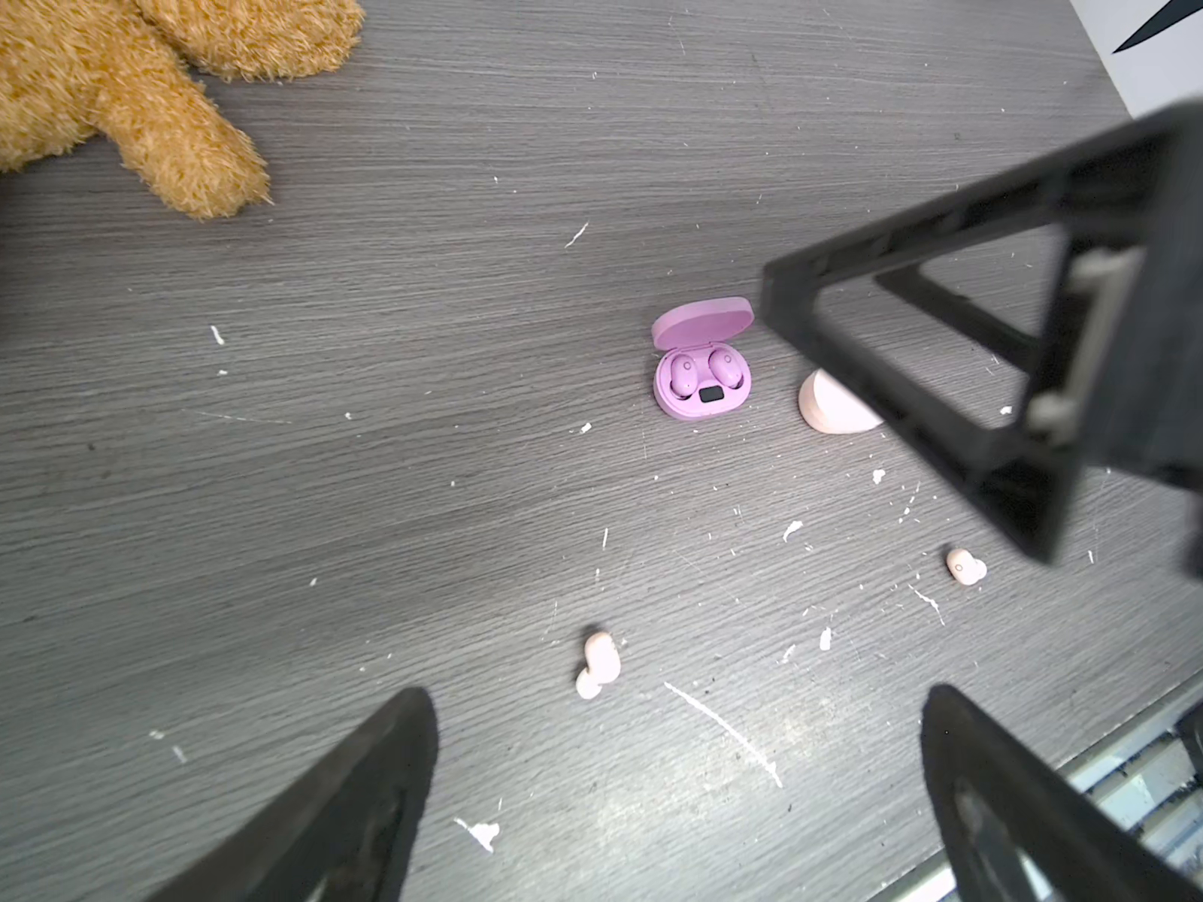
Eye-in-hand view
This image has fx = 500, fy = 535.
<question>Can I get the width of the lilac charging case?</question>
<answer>4.9 centimetres</answer>
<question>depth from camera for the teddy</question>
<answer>21.7 centimetres</answer>
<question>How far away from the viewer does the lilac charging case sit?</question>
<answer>27.5 centimetres</answer>
